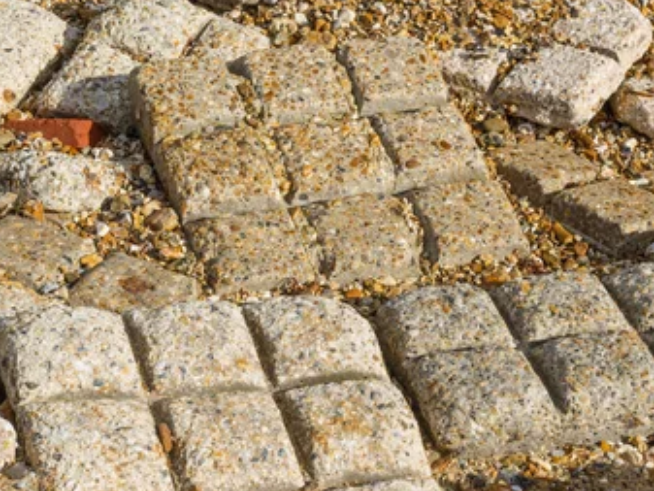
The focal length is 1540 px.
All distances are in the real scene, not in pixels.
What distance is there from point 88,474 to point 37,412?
0.71ft

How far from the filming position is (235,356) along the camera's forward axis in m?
3.97

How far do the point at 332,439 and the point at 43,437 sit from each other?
70 cm

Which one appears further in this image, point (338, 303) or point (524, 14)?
point (524, 14)

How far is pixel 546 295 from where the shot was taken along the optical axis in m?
4.31

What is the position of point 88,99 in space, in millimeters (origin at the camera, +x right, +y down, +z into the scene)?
(-784, -478, 5084)

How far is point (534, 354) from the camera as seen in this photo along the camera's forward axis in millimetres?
4167

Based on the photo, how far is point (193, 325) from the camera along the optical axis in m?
4.00

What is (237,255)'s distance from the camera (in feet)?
14.7

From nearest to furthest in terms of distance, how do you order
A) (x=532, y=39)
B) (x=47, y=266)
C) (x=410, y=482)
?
(x=410, y=482)
(x=47, y=266)
(x=532, y=39)

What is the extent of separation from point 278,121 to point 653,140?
51.8 inches

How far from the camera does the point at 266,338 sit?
4.06 meters

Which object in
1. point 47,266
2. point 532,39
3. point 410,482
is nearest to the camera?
point 410,482

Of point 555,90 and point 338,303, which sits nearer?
point 338,303

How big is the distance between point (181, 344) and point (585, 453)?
43.3 inches

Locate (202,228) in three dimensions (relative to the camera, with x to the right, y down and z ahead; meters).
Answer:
(-0.37, -0.05, 4.58)

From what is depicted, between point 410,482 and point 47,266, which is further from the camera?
point 47,266

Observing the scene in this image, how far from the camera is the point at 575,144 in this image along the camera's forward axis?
523 cm

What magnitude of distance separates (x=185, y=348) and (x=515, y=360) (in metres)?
0.88

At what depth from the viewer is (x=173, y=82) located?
4924mm

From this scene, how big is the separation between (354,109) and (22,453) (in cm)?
179

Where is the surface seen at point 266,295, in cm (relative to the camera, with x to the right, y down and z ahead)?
(-17, 15, 445)

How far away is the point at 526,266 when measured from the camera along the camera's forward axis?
15.4 feet
